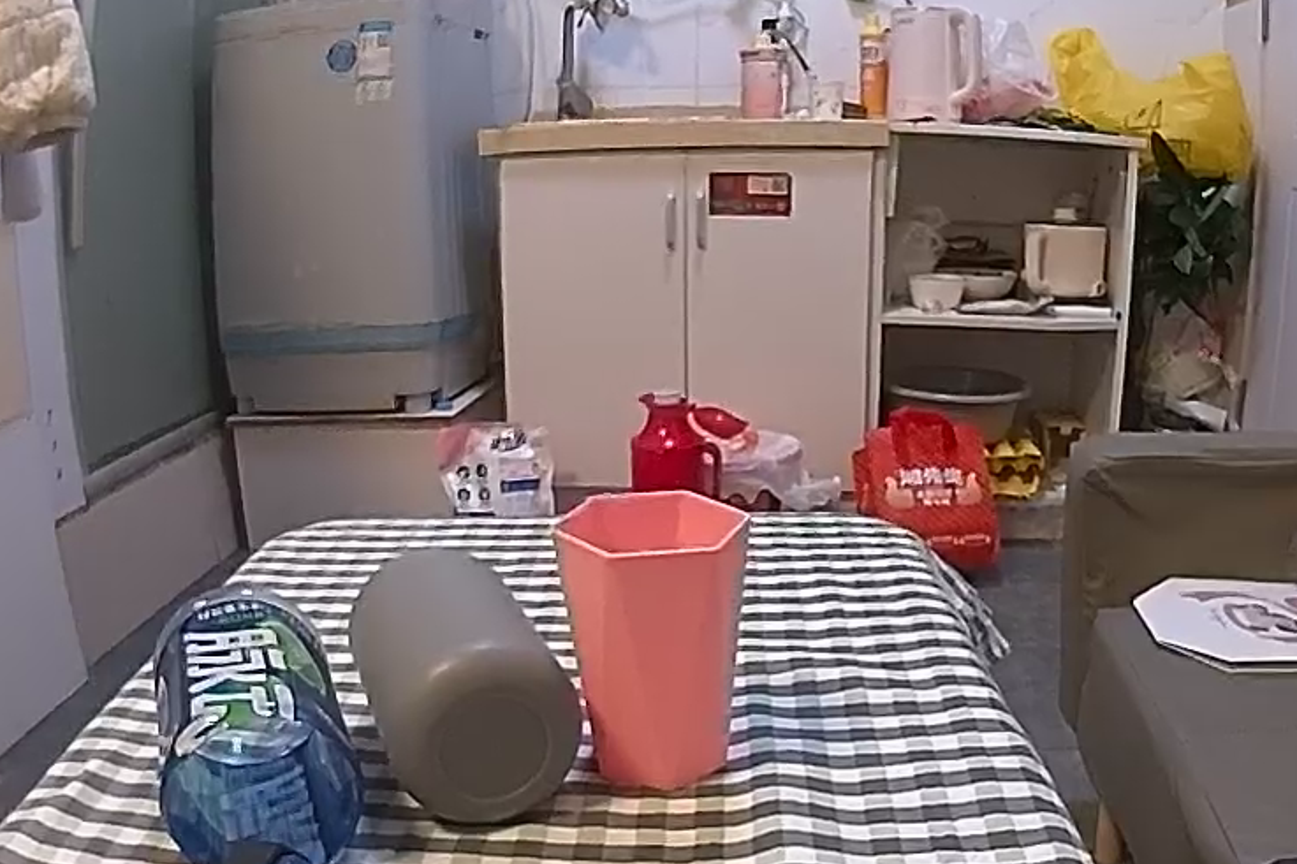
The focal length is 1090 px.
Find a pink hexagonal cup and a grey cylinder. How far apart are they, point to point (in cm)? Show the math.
Pink hexagonal cup: at (655, 571), depth ~ 35.6 cm
Grey cylinder: at (479, 713), depth ~ 34.7 cm
Offset across the image ~ 7.5 cm
Depth offset = 35.6 - 34.7 = 0.9 cm
Distance = sqrt(offset across the image**2 + depth offset**2) = sqrt(7.5**2 + 0.9**2) = 7.6 cm
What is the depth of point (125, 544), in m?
1.653
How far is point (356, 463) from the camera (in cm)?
200.4
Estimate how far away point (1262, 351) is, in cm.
209.1
